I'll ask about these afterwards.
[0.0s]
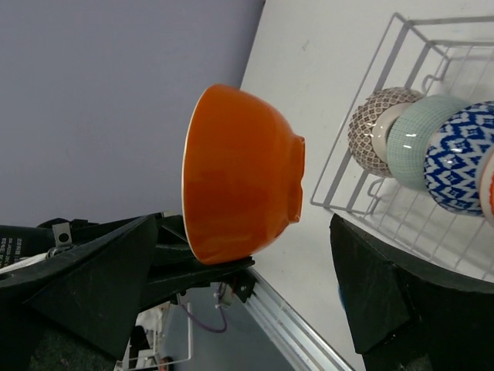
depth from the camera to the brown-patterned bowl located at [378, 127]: 35cm
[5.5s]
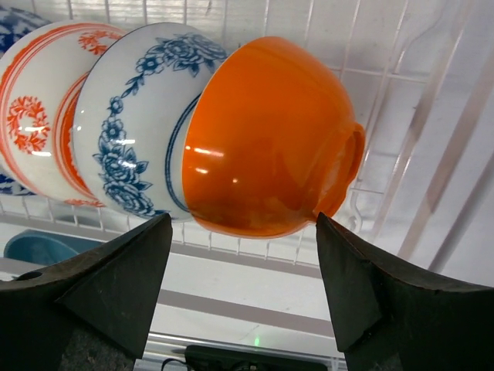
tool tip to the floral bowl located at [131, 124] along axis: 2cm
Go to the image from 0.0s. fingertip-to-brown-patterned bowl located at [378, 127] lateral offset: right 15cm
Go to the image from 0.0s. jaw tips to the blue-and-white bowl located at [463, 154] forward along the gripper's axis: 11cm
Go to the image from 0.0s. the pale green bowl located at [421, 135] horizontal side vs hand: right
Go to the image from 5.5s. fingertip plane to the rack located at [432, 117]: 11cm
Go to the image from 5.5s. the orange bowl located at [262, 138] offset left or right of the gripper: right 1cm
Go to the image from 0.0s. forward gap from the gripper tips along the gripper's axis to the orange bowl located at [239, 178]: 2cm
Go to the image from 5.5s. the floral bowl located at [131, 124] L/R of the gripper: left
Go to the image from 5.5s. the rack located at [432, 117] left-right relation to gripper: right
